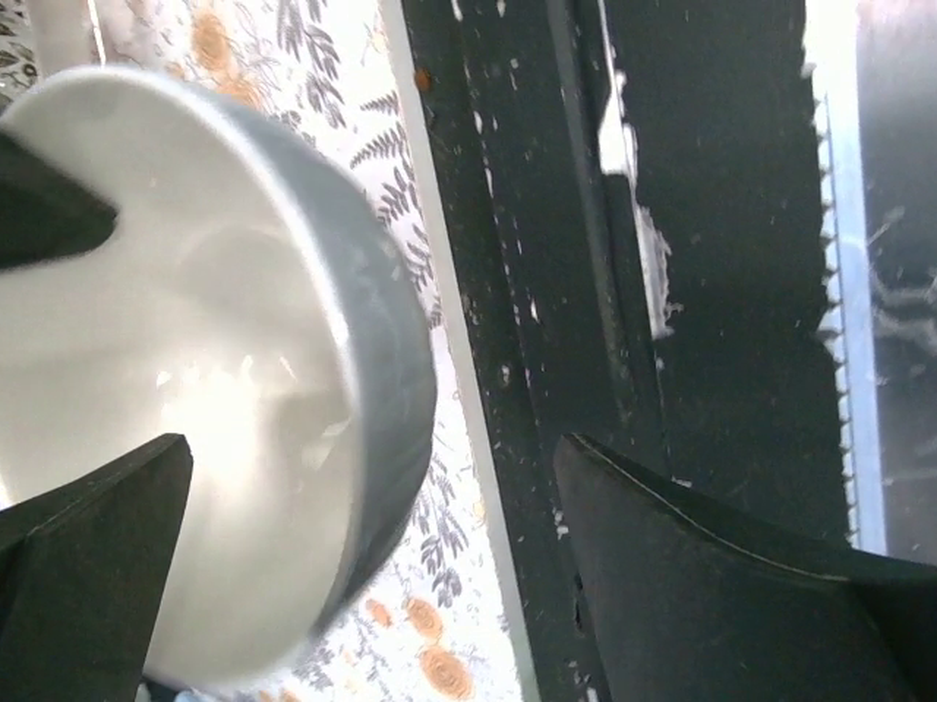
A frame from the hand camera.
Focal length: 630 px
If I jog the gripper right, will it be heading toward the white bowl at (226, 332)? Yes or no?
No.
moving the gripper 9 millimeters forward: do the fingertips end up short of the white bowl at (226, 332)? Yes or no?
Yes.
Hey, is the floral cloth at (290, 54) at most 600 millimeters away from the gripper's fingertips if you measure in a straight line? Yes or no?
Yes.
